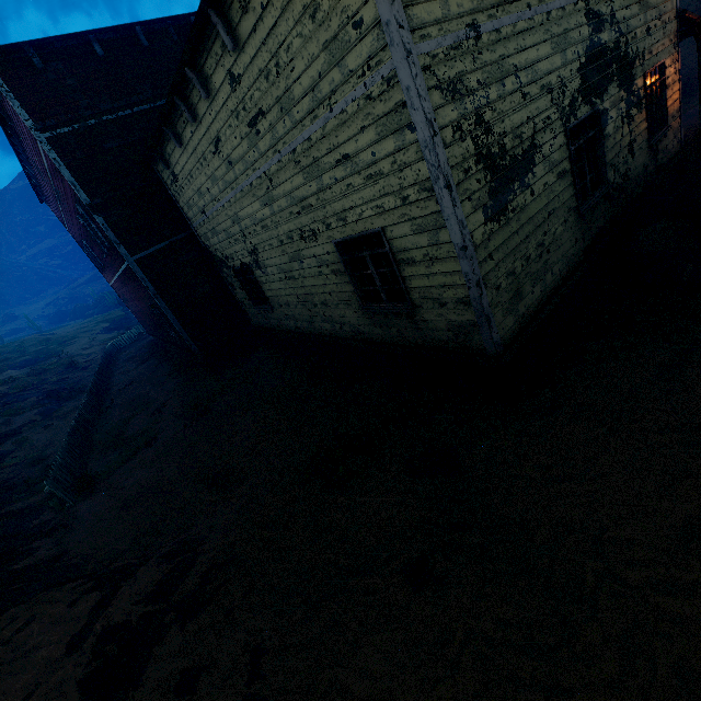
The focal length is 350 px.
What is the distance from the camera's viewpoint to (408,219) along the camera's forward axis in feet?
16.5

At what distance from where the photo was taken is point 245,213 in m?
8.46

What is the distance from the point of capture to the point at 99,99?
11.2 m

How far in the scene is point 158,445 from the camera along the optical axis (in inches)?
420

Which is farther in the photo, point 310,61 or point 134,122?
point 134,122

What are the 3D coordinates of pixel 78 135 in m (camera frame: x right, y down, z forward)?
(-8.51, -6.73, 10.96)

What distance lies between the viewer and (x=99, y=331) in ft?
144

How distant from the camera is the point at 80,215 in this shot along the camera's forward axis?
45.4 feet

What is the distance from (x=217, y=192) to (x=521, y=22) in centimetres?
703

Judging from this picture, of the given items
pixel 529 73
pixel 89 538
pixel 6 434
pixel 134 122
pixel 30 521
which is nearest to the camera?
pixel 529 73

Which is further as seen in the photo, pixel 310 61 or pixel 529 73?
pixel 529 73

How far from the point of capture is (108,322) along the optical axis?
46906 mm

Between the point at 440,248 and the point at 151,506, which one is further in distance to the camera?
the point at 151,506

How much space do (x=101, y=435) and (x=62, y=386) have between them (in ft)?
50.0

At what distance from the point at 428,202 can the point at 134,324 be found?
5123cm

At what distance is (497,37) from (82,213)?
1393cm

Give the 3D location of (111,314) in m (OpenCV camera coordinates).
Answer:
(-34.18, -5.08, 50.06)

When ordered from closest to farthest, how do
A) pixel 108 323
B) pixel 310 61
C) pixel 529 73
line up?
pixel 310 61 < pixel 529 73 < pixel 108 323

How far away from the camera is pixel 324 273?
7504 millimetres

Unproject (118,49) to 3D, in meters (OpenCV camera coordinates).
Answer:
(-7.50, -9.73, 11.34)

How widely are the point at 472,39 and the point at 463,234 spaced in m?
2.35

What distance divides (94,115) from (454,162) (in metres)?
12.7

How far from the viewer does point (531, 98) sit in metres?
5.23
